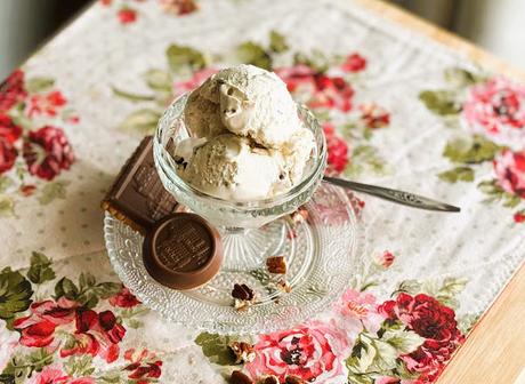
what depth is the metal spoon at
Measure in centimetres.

Depth: 69.3cm.

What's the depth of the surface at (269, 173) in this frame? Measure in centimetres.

I'd estimate 61.8cm.

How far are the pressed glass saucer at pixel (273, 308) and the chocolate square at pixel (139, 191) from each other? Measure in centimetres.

Roughly 10.4cm.

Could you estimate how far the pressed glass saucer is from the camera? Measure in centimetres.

64.1cm.

